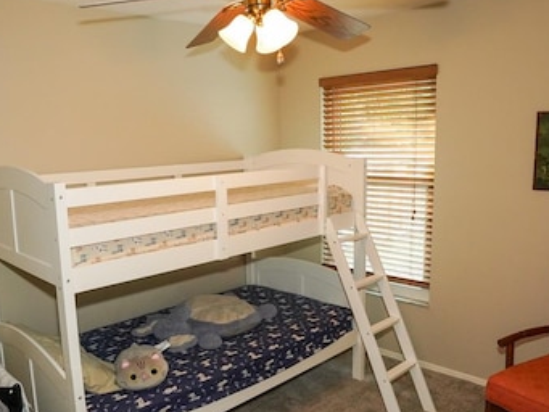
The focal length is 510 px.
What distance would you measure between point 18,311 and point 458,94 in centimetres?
303

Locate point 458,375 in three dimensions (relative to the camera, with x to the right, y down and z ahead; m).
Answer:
(1.25, 1.17, 3.55)

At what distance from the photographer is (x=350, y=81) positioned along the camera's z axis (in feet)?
12.5

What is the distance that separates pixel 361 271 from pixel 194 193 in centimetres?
146

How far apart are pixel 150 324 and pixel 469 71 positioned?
2544 millimetres

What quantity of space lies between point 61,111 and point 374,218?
2.30 metres

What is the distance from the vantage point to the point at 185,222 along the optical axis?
231cm

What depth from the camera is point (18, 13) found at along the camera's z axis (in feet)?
8.96

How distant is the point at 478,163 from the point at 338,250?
3.57ft

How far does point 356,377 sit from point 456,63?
2152 mm

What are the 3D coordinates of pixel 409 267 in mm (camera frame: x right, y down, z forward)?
(968, 454, 3744)

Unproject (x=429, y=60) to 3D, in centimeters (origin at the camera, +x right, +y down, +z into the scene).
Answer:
(100, -95, 343)

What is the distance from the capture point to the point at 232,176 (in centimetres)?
248

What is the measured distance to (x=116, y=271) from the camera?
210cm

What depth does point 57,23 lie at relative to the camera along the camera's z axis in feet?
9.52

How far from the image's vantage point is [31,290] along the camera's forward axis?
293cm

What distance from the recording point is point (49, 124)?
9.53 feet

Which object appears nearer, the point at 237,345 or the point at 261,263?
the point at 237,345

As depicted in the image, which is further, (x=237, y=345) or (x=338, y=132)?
(x=338, y=132)

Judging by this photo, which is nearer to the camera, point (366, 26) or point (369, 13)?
point (366, 26)

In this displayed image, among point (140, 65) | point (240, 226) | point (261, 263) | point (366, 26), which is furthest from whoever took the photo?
point (261, 263)

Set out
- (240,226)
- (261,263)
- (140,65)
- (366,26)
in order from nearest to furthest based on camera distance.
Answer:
(366,26) < (240,226) < (140,65) < (261,263)

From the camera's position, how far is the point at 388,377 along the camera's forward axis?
115 inches
